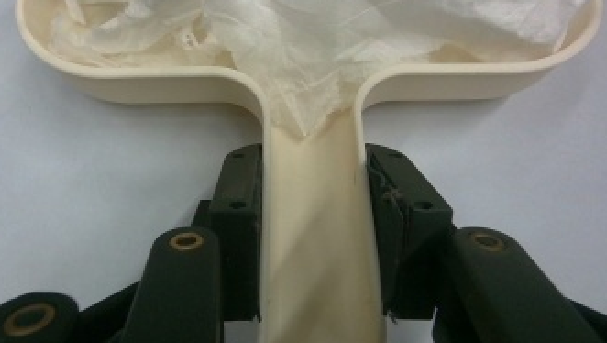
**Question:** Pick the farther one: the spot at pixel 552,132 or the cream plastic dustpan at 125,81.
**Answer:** The more distant is the spot at pixel 552,132.

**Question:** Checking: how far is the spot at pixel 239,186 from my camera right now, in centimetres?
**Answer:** Looks like 7.9 cm.

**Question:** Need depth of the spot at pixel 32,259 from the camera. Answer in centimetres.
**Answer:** The depth is 11.6 cm.

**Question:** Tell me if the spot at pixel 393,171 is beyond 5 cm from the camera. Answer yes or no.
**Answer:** yes

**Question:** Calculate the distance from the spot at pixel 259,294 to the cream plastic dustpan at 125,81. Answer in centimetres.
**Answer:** Straight line: 6.0 cm.

